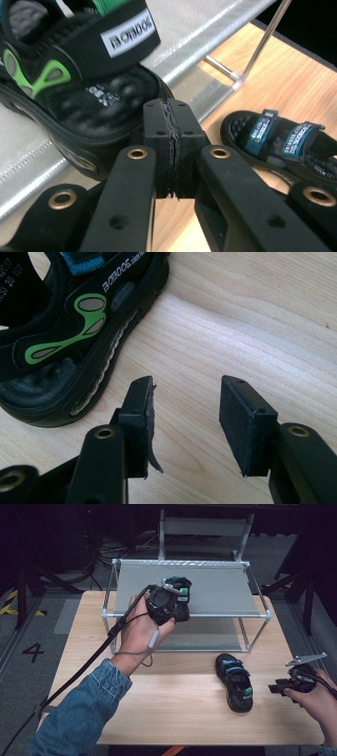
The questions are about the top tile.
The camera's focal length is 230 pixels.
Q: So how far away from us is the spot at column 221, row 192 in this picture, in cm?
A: 6.4 centimetres
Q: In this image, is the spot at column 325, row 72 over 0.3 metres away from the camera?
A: yes
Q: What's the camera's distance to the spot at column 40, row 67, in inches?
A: 4.5 inches
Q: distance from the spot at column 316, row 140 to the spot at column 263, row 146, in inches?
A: 2.7 inches
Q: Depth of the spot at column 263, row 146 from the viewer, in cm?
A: 31.4 centimetres
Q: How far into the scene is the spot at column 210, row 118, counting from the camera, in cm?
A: 38.9 centimetres
